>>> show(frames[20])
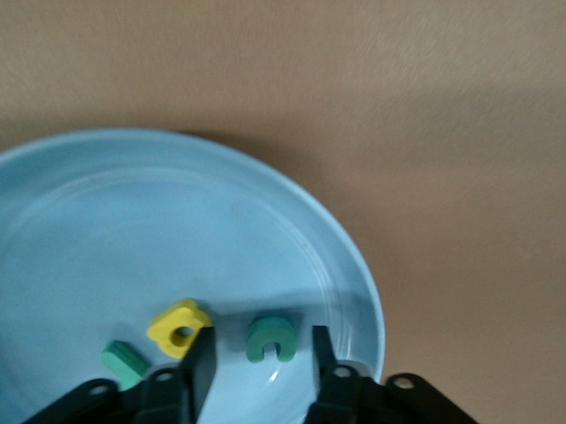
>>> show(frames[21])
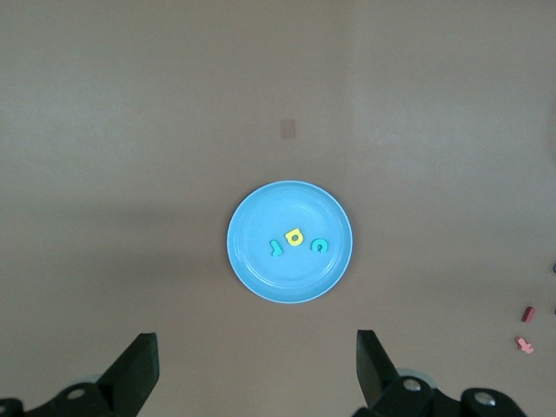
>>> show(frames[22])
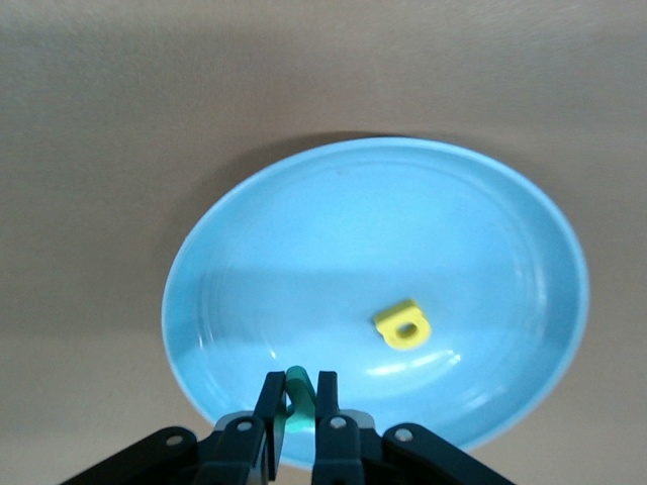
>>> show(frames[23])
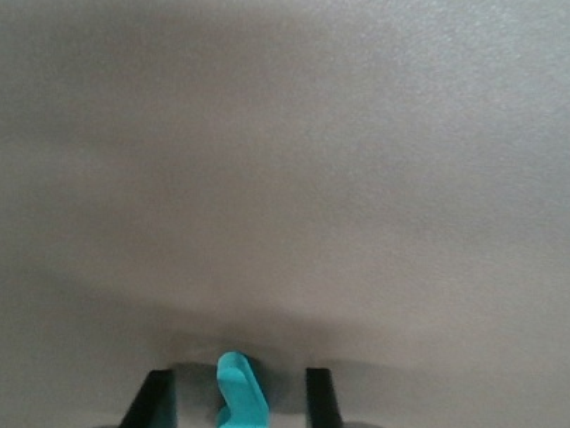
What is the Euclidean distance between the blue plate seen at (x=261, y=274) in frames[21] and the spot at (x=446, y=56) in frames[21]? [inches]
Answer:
17.8
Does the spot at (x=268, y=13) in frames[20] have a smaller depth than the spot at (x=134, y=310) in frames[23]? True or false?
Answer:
True
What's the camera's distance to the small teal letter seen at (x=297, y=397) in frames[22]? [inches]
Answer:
5.9
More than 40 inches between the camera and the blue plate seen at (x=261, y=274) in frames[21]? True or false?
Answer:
False
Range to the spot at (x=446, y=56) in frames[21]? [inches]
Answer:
20.5
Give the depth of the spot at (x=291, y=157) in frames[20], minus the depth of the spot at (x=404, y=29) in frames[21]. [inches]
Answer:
-14.5
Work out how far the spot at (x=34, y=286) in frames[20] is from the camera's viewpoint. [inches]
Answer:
5.9
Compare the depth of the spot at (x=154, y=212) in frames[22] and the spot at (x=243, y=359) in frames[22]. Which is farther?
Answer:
spot at (x=243, y=359) in frames[22]
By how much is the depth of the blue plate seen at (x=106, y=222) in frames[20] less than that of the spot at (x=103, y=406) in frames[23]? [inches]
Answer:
1.0
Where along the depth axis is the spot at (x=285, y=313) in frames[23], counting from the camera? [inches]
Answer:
6.4
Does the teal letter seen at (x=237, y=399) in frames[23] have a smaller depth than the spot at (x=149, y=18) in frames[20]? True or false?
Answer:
False
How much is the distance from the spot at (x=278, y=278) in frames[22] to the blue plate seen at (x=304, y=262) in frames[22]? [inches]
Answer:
0.6
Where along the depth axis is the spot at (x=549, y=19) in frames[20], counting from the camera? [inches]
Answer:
5.4
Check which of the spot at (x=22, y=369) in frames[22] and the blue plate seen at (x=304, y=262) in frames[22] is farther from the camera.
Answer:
spot at (x=22, y=369) in frames[22]
